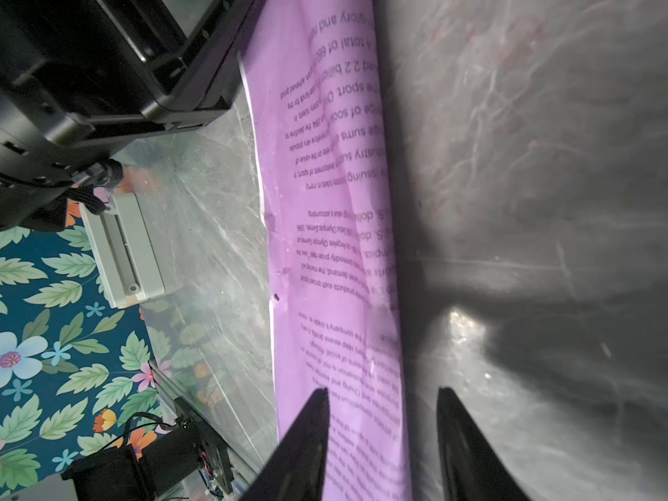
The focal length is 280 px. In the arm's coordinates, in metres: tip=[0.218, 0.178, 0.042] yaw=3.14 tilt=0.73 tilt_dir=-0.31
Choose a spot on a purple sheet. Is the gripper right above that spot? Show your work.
Purple sheet: at (341, 173)
Going straight down, the gripper lands at: (430, 351)
Gap right in the image: about -0.037 m
Gap up in the image: about 0.070 m
Image right, in the arm's axes = (cos(yaw), sin(yaw)) = (cos(3.14), sin(3.14)) = (-1.000, 0.002)
Image up, in the arm's axes = (-sin(yaw), cos(yaw)) = (-0.002, -1.000)
Move = gap right * image right + gap up * image up = -0.037 * (-1.000, 0.002) + 0.070 * (-0.002, -1.000) = (0.037, -0.070) m
New position = tip + move = (0.218, 0.178) + (0.037, -0.070) = (0.255, 0.108) m
Distance to move = sqrt(0.037^2 + (-0.070)^2) = 0.079 m
Lined up (within 0.02 m)? 0.079 >= 0.02, so no
